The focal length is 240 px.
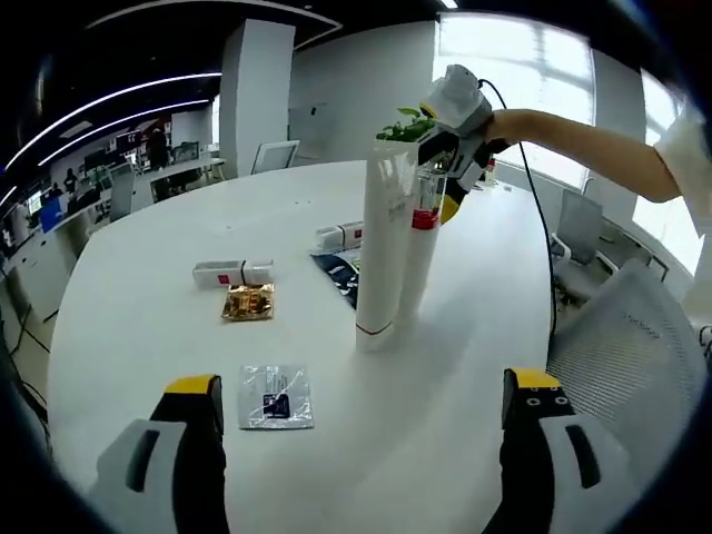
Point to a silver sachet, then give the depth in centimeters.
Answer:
(274, 396), 16.9 centimeters

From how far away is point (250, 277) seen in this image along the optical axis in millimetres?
286

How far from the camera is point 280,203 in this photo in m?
0.591

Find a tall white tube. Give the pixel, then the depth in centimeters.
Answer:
(384,250), 16.0 centimeters

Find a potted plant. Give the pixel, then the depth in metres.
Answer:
(399,128), 0.881 metres

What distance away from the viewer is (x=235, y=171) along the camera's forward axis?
226.3 centimetres

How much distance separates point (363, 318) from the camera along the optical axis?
0.198 metres

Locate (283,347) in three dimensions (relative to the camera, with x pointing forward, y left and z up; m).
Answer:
(0.218, 0.079, -0.081)

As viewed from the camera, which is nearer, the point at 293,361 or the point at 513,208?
the point at 293,361

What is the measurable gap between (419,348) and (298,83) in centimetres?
383.5

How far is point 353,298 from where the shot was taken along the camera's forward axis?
288 mm

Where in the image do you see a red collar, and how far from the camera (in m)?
[424,219], 0.186 m

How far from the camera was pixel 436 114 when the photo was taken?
21.7cm

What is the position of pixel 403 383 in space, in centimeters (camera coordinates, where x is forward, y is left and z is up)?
(19.3, -3.8, -10.6)

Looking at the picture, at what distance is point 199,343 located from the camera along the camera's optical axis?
20.2cm

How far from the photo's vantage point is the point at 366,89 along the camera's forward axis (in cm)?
221.7

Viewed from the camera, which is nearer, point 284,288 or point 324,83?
point 284,288

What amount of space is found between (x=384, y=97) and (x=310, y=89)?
1.211 m

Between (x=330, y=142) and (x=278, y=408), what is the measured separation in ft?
10.448

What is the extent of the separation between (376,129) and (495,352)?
9.014 feet

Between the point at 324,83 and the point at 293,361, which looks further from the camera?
the point at 324,83

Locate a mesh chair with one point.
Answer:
[633, 345]

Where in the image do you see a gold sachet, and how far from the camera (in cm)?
(247, 302), 26.5 cm
